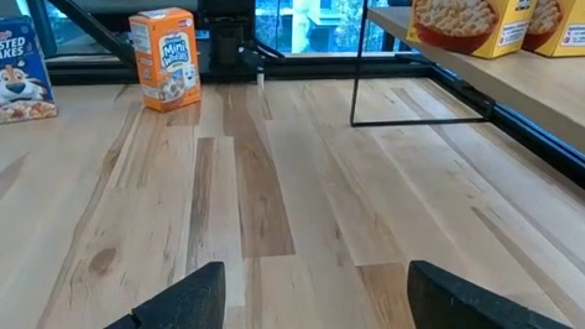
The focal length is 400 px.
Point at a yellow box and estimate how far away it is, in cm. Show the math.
Pixel: (469, 17)
Opposite edges: (411, 21), (528, 21)
Size in the image = 528 - 411 = 117 px
Physical size ≈ 8.8 cm
Depth = focal length * physical size / size in the image = 400 * 8.8 / 117 = 30.1 cm
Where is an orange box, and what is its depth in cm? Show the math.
Pixel: (161, 27)
Opposite edges: (159, 10), (174, 108)
Size in the image = sqrt((174 - 159)^2 + (108 - 10)^2) = 99 px
Physical size ≈ 12.8 cm
Depth = focal length * physical size / size in the image = 400 * 12.8 / 99 = 51.7 cm
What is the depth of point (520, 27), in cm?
27.0
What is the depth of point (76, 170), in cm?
43.3
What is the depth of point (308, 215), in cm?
37.3
